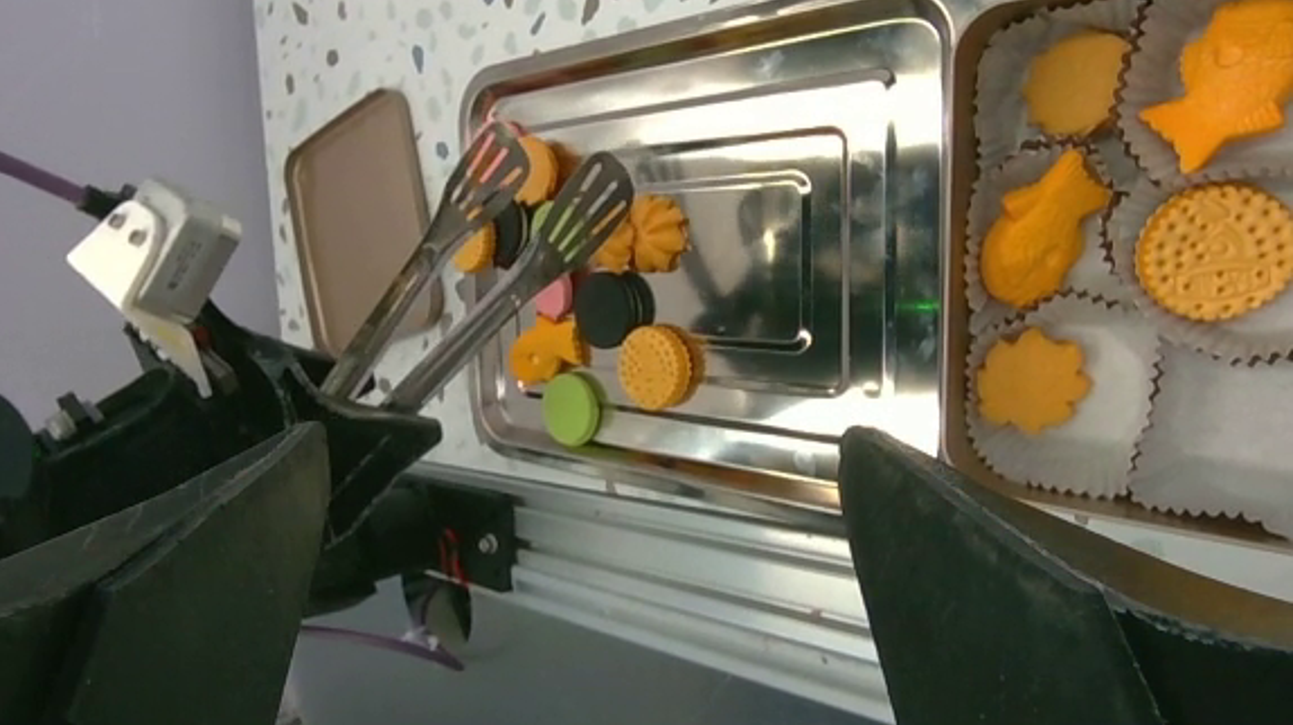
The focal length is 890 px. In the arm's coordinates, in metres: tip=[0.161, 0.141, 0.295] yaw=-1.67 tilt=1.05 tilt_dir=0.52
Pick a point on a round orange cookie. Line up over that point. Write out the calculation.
Round orange cookie: at (1215, 248)
Going straight down, the gripper lands at: (1093, 338)
Offset right in the image: about 0.041 m
Offset up in the image: about 0.034 m
Image right, in the arm's axes = (cos(yaw), sin(yaw)) = (cos(-1.67), sin(-1.67)) = (-0.099, -0.995)
Image up, in the arm's axes = (-sin(yaw), cos(yaw)) = (0.995, -0.099)
Move = offset right * image right + offset up * image up = 0.041 * (-0.099, -0.995) + 0.034 * (0.995, -0.099) = (0.030, -0.044) m
New position = tip + move = (0.161, 0.141) + (0.030, -0.044) = (0.191, 0.097) m
Distance to move = sqrt(0.030^2 + (-0.044)^2) = 0.053 m
Lined up before moving (within 0.02 m)? 0.053 >= 0.02, so no
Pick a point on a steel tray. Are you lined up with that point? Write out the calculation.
Steel tray: at (785, 113)
Going straight down, the gripper lands at: (1093, 338)
Offset right in the image: about -0.146 m
Offset up in the image: about 0.102 m
Image right, in the arm's axes = (cos(yaw), sin(yaw)) = (cos(-1.67), sin(-1.67)) = (-0.099, -0.995)
Image up, in the arm's axes = (-sin(yaw), cos(yaw)) = (0.995, -0.099)
Move = offset right * image right + offset up * image up = -0.146 * (-0.099, -0.995) + 0.102 * (0.995, -0.099) = (0.116, 0.135) m
New position = tip + move = (0.161, 0.141) + (0.116, 0.135) = (0.277, 0.276) m
Distance to move = sqrt(0.116^2 + 0.135^2) = 0.178 m
Lined up (within 0.02 m)? 0.178 >= 0.02, so no
